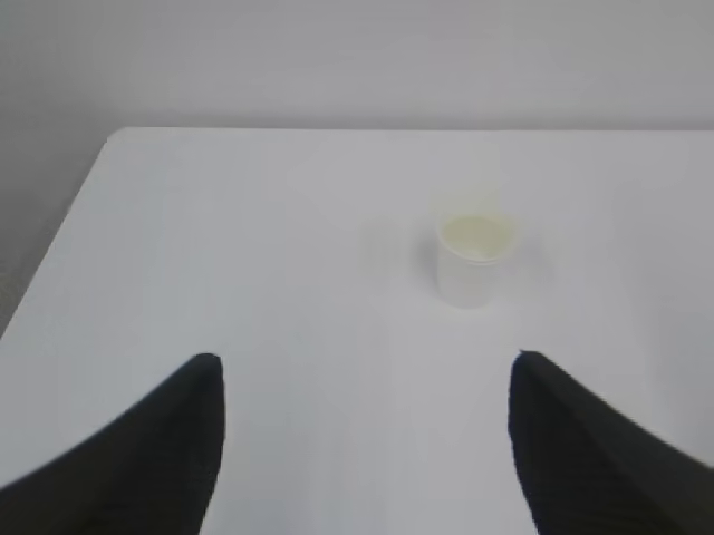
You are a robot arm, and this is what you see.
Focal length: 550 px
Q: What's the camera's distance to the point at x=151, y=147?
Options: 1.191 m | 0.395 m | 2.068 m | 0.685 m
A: 0.685 m
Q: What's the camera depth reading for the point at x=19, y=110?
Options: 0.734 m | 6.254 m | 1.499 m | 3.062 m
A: 0.734 m
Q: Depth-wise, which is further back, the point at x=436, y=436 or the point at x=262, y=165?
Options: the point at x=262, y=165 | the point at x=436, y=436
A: the point at x=262, y=165
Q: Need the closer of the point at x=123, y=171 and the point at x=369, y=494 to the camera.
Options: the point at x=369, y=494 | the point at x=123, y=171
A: the point at x=369, y=494
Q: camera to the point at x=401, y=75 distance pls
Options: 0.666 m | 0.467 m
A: 0.666 m
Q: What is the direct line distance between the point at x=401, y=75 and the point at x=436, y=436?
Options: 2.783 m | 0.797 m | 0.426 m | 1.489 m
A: 0.426 m
